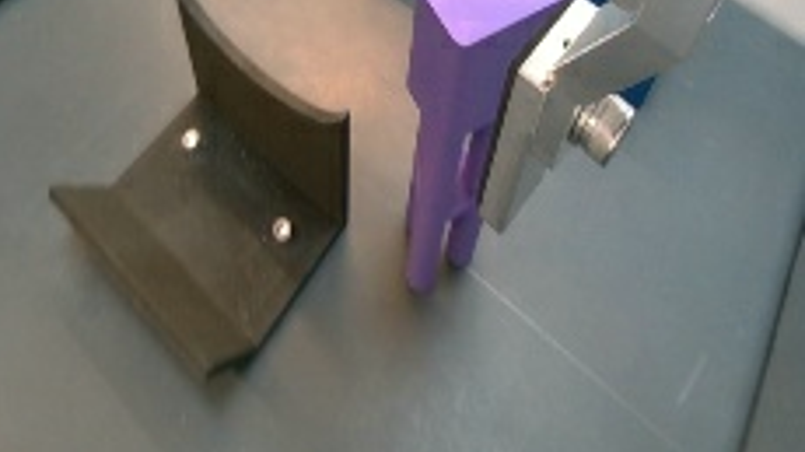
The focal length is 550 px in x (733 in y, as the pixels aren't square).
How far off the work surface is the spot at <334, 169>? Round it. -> 4 centimetres
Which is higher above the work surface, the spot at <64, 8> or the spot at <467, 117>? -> the spot at <467, 117>
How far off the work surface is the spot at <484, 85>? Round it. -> 13 centimetres
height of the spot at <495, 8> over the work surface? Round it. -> 15 centimetres
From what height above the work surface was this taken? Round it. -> 28 centimetres
